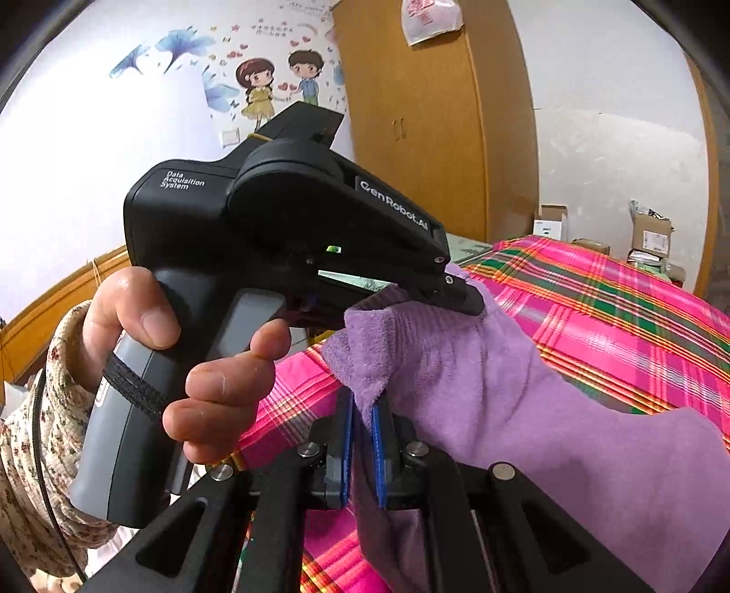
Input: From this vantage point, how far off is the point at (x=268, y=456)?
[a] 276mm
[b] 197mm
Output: [b]
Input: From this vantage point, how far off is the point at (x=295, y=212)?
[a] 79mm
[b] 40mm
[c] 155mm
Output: [a]
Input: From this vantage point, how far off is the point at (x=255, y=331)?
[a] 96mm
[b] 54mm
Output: [a]
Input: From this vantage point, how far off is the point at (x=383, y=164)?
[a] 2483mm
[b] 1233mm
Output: [b]
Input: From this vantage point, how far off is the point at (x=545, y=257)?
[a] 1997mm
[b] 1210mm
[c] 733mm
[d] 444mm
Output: [d]
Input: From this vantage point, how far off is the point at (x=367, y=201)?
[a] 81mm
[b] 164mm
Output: [a]
